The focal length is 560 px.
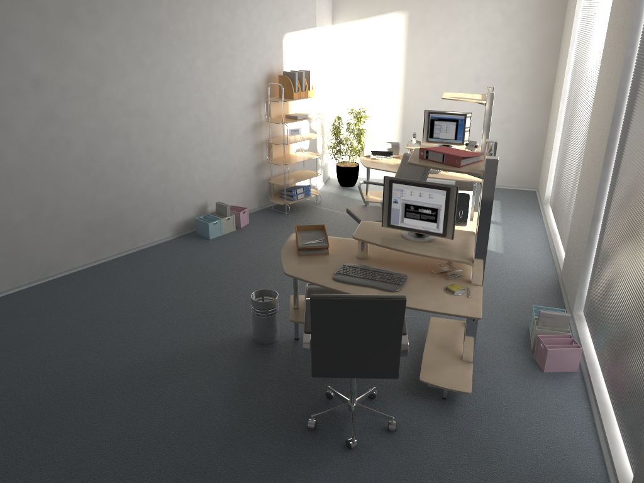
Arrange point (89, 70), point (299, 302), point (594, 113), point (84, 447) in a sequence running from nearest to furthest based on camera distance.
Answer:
point (84, 447) → point (299, 302) → point (594, 113) → point (89, 70)

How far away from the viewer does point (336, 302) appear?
281 cm

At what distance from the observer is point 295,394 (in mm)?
3736

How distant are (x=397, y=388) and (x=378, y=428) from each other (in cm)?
42

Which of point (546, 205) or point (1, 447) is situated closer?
point (1, 447)

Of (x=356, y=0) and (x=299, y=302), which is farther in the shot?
(x=356, y=0)

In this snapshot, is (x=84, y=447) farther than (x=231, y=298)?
No

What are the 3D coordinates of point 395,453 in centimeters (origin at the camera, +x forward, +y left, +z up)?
(324, -43, -123)

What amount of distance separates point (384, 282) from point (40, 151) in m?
3.36

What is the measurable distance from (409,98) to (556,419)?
5.34 m

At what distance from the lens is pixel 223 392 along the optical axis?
3754 mm

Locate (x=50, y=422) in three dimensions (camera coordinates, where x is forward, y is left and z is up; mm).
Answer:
(3483, 1695, -1129)

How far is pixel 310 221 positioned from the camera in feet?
22.1

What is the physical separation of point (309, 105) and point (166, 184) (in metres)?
2.31

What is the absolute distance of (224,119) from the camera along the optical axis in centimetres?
634

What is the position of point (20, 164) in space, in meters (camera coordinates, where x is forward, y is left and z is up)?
(4.84, 2.62, 0.67)

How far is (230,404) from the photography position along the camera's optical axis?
3.64m

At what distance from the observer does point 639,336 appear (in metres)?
3.12

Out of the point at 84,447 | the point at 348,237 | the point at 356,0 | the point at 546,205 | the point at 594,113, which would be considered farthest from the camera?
the point at 356,0

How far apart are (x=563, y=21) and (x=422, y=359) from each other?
5.16 metres

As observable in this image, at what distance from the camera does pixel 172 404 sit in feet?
11.9

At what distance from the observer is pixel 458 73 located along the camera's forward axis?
7531mm

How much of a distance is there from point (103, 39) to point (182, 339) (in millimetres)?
2857
